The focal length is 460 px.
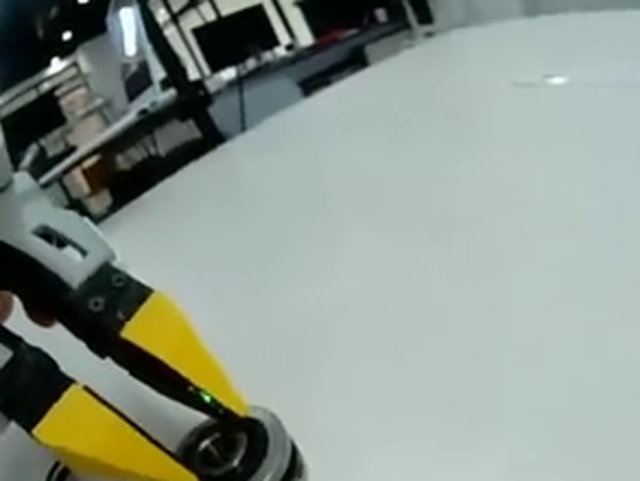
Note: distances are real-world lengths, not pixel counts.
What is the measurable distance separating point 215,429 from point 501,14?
2.26 m

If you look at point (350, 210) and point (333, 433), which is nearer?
point (333, 433)

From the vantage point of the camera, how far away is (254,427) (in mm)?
130

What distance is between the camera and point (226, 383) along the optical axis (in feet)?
0.44

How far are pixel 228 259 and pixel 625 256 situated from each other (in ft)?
0.79

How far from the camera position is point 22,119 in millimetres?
2919

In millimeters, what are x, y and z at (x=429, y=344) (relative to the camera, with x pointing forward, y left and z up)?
(167, -41, -38)

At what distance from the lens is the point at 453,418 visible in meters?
0.13

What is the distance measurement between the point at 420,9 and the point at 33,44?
12.824ft

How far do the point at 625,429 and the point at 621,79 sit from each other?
38.0cm

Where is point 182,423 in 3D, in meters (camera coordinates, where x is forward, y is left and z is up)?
(0.176, 0.057, -0.076)

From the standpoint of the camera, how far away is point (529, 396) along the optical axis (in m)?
0.13

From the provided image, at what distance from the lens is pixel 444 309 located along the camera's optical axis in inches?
7.17

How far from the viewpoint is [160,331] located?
0.444ft

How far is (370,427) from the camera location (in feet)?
0.47

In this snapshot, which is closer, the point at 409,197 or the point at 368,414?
the point at 368,414

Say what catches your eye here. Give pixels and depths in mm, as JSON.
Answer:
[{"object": "held wheel", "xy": [239, 464], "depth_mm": 120}]

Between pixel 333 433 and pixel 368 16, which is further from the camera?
pixel 368 16
